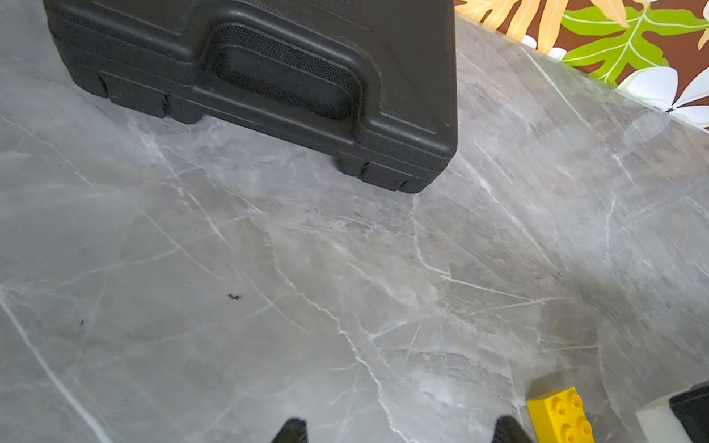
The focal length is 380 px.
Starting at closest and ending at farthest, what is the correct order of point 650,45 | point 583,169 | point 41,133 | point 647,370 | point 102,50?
point 102,50 → point 41,133 → point 647,370 → point 583,169 → point 650,45

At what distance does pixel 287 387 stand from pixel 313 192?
0.12 metres

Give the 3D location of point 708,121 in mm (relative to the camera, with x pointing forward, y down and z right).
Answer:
(561, -155, 581)

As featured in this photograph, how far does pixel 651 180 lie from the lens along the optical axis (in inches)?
17.05

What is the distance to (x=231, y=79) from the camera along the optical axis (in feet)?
0.77

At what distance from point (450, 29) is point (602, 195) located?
0.799 feet

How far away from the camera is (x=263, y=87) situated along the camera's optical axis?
0.24m

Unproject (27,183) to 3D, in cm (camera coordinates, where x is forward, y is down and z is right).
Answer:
(22.1, -1.8, -16.8)

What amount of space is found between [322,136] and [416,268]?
0.356ft

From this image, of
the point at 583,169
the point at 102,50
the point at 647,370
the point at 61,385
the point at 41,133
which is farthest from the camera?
the point at 583,169

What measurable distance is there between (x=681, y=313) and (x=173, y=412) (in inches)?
17.79

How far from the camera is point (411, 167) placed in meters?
0.26

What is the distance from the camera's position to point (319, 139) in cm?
24.6

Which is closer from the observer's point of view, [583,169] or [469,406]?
[469,406]

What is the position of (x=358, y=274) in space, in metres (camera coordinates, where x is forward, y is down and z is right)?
(0.259, 0.033, 0.004)

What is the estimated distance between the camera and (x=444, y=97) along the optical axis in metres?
0.26

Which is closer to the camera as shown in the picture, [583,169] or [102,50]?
[102,50]

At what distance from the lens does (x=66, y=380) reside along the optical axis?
19.2 cm

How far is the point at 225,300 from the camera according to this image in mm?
227

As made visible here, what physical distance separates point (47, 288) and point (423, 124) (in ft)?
0.71

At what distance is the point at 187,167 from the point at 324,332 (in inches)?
5.03

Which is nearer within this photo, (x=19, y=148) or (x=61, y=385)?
(x=61, y=385)

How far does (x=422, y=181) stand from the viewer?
10.64 inches
